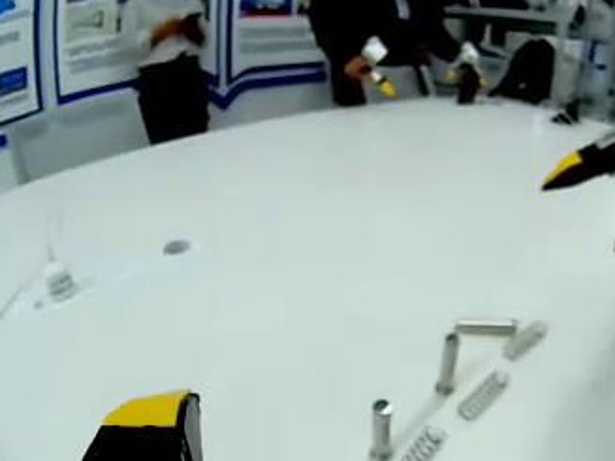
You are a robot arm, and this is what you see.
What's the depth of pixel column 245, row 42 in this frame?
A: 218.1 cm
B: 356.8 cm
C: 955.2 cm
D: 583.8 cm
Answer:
A
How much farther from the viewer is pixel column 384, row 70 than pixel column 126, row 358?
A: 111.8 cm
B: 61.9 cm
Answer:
A
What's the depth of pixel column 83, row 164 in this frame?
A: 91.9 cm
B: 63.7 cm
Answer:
A
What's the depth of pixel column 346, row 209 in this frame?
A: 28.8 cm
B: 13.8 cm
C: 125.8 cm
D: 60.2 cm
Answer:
D
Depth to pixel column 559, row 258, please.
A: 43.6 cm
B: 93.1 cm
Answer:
A
